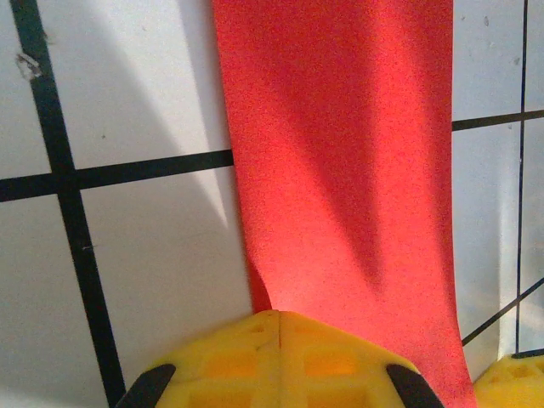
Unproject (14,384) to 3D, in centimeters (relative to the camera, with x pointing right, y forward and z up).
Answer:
(-4.8, 6.3, -3.4)

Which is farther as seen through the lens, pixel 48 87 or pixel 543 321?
pixel 543 321

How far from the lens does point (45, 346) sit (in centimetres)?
6.5

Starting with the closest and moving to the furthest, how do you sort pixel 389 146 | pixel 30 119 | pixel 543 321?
pixel 30 119, pixel 389 146, pixel 543 321

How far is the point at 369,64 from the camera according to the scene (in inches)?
4.11

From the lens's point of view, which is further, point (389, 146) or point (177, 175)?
point (389, 146)

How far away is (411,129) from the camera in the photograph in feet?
0.39

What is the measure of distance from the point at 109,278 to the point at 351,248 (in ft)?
0.23

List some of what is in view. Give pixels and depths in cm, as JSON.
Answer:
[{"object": "paper", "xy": [340, 153], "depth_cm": 10.2}]

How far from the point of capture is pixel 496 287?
0.17m

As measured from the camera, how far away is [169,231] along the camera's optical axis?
0.250 ft

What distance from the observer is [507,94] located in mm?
157

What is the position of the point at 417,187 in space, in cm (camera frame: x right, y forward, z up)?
(5.5, 12.5, 0.7)

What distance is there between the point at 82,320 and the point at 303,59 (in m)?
0.08

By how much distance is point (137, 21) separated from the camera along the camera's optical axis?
6.8 cm

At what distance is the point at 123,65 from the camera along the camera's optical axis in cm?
6.8

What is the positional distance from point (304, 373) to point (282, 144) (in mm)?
55
